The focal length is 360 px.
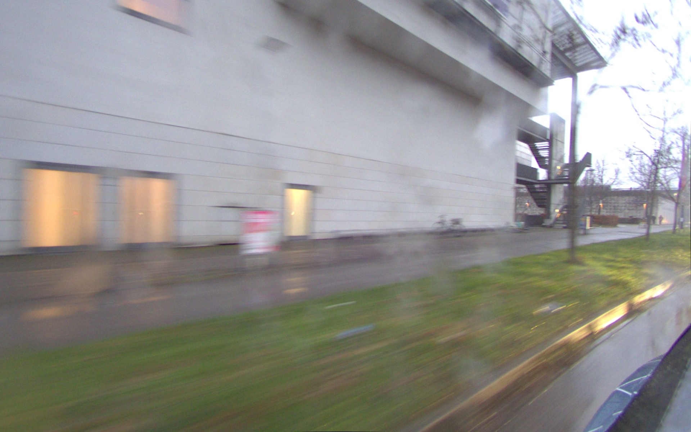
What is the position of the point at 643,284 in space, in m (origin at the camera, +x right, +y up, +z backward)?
(5.83, -1.34, -6.88)

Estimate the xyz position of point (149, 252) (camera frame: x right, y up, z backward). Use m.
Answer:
(-5.17, -1.06, -9.65)

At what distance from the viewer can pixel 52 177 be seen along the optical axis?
8.88 m

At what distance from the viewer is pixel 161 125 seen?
413 inches

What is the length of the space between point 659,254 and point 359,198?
10582 mm

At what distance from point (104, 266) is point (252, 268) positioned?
3.05 metres

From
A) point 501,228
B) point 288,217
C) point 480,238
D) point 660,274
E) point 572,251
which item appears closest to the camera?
point 660,274

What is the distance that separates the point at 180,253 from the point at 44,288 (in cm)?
412

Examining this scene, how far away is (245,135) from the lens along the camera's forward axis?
1217 cm

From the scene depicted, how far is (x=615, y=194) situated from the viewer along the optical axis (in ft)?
243

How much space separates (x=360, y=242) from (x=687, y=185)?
108 feet

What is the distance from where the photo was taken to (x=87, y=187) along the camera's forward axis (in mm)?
9340

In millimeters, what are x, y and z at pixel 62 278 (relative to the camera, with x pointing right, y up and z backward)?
(-4887, -1126, -6269)

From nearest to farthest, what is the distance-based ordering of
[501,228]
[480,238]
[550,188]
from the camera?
[480,238]
[501,228]
[550,188]

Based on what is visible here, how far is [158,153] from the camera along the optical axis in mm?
10452

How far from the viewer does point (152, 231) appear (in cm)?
1041

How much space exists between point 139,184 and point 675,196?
3561 centimetres

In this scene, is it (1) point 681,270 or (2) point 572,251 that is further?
(2) point 572,251

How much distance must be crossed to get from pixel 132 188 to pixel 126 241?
1.43 metres

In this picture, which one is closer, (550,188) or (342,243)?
(342,243)

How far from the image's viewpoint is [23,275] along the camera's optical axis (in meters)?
6.32

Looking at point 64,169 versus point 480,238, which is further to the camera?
point 480,238

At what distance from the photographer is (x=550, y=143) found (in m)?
34.0
